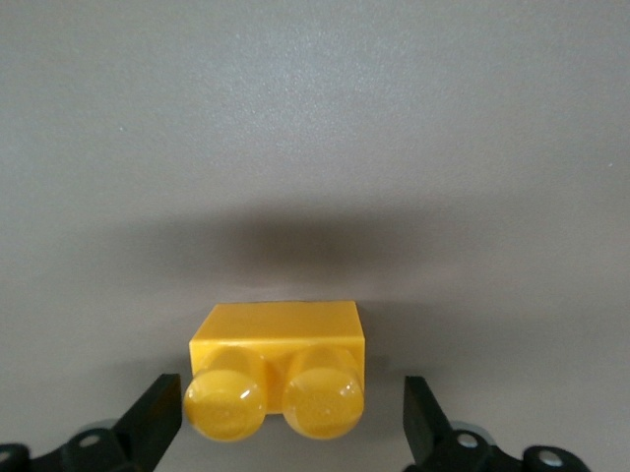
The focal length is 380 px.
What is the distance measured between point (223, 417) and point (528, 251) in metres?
0.14

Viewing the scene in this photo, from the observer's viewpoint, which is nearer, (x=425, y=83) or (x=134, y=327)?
(x=425, y=83)

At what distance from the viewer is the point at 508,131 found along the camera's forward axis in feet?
0.50

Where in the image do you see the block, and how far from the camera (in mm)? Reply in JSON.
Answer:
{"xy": [276, 370], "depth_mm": 141}

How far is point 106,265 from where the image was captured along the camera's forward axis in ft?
0.53

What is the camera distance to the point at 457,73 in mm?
148

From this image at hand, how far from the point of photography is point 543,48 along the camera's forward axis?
146 mm

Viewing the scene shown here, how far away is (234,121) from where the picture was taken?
15.1cm

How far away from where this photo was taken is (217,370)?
0.416 ft

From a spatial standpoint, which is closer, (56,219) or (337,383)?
(337,383)

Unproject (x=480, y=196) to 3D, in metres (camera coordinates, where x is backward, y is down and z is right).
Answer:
(-0.158, -0.018, 0.068)

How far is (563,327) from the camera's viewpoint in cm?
17.1

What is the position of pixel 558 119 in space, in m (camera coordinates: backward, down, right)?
(-0.152, -0.049, 0.097)

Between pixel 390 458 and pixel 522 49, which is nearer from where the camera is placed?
pixel 522 49

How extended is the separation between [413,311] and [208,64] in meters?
0.13

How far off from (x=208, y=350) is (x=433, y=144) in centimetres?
11.8

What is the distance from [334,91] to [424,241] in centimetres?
7.2

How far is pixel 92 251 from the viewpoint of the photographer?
16.1cm
